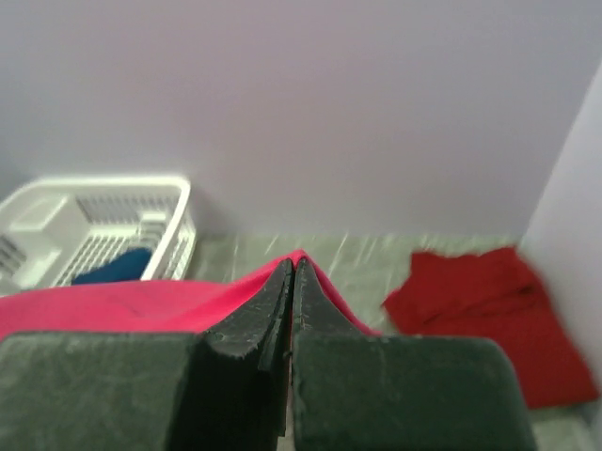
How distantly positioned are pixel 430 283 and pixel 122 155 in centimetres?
62.7

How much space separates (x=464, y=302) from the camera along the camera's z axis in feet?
1.891

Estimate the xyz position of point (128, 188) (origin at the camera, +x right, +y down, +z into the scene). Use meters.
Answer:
(-0.376, -0.074, 0.766)

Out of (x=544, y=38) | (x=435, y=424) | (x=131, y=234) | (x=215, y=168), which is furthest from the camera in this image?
(x=131, y=234)

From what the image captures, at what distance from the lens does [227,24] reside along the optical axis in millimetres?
532

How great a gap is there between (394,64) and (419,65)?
3.6 centimetres

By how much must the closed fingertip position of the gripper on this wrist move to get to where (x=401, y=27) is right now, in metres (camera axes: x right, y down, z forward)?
(0.133, -0.290, 0.358)

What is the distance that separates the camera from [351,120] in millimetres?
616

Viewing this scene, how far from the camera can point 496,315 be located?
563mm

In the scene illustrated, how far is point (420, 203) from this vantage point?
719 millimetres

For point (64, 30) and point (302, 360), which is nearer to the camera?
point (302, 360)

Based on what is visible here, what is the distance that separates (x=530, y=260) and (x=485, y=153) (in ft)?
0.812

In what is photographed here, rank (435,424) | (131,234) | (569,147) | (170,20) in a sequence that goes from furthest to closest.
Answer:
1. (131,234)
2. (569,147)
3. (170,20)
4. (435,424)

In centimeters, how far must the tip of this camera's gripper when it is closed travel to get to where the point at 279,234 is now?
67.2

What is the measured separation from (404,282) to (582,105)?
0.382m

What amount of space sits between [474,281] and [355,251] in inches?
9.52

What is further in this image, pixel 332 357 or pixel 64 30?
pixel 64 30

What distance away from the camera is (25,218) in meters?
0.784

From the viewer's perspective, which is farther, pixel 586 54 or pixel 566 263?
pixel 566 263

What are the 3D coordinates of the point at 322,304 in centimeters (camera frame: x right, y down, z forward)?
(0.4, 2.1, 9.7)

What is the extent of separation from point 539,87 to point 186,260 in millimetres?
696

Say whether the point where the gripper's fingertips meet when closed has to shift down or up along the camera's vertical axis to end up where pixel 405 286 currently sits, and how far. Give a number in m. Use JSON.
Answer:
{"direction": "down", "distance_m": 0.087}

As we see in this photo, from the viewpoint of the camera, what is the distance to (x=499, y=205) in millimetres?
701

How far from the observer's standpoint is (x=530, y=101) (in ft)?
1.824

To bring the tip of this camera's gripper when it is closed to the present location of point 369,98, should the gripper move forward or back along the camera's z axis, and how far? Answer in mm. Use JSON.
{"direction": "forward", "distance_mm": 435}

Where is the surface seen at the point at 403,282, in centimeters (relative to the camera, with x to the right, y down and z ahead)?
(18.0, 11.0, 69.8)

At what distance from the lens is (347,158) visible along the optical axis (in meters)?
0.667
